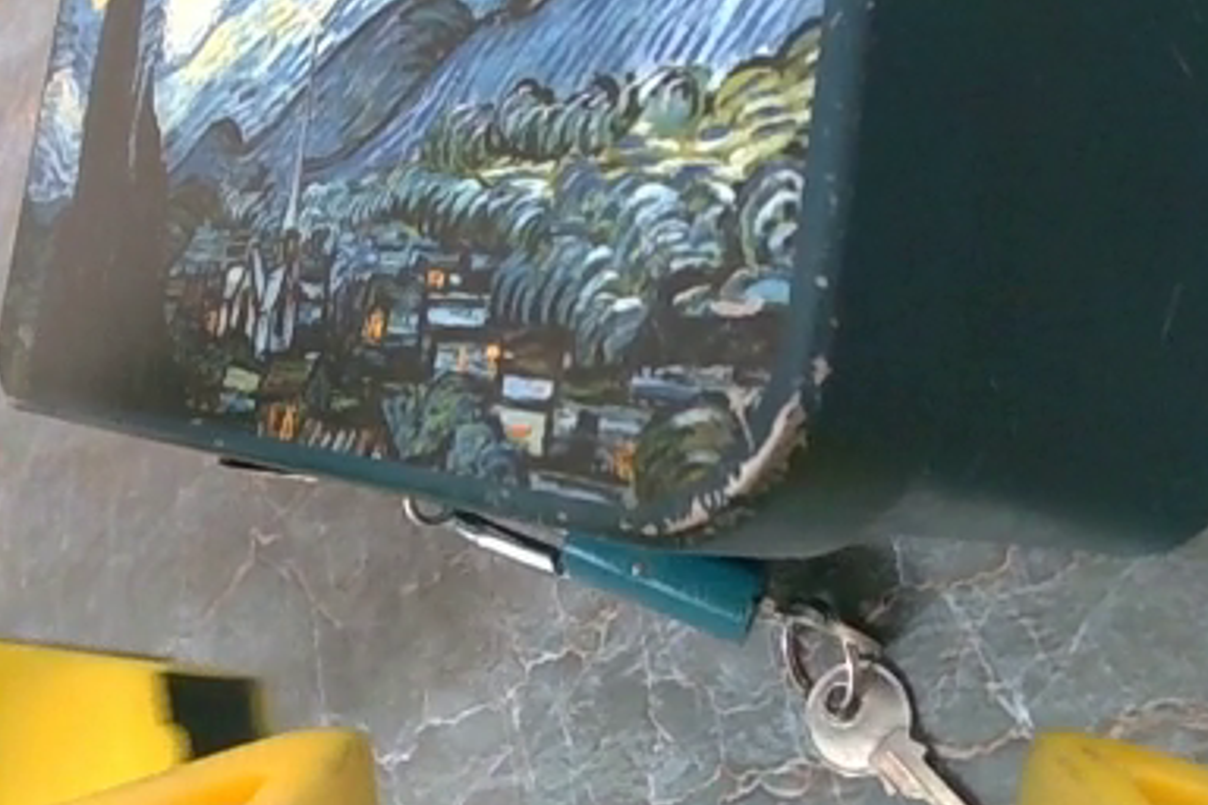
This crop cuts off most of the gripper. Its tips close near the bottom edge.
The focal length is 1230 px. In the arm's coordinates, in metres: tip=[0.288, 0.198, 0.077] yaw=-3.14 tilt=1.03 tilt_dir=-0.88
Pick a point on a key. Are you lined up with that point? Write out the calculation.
Key: pixel (866, 743)
Spot straight below the gripper: (1109, 748)
Offset right in the image ≈ -0.033 m
Offset up in the image ≈ -0.001 m
Image right, in the arm's axes = (cos(yaw), sin(yaw)) = (cos(-3.14), sin(-3.14)) = (-1.000, -0.002)
Image up, in the arm's axes = (-sin(yaw), cos(yaw)) = (0.002, -1.000)
Move = offset right × image right + offset up × image up = -0.033 × (-1.000, -0.002) + (-0.001) × (0.002, -1.000) = (0.033, 0.001) m
New position = tip + move = (0.288, 0.198) + (0.033, 0.001) = (0.321, 0.199) m
Distance to move = √(0.033² + 0.001²) = 0.033 m
Lined up (within 0.02 m)? 0.033 ≥ 0.02, so no
